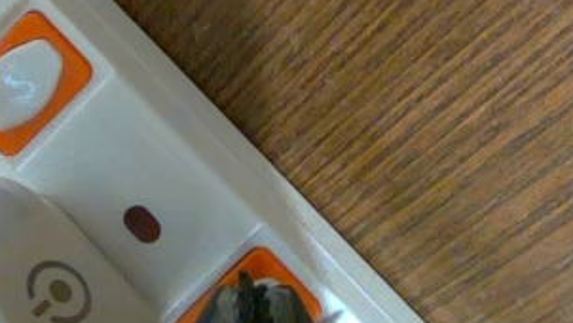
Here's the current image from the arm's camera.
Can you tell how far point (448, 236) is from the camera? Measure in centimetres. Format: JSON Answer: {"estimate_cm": 11.5}
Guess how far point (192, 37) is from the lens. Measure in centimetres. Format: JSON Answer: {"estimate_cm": 11.4}
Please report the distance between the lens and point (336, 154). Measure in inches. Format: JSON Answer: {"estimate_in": 4.5}
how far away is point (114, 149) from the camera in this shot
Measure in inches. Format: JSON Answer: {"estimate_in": 3.9}
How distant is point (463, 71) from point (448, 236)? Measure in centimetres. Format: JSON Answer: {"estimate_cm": 3.1}
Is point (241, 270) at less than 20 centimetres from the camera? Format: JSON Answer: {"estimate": true}
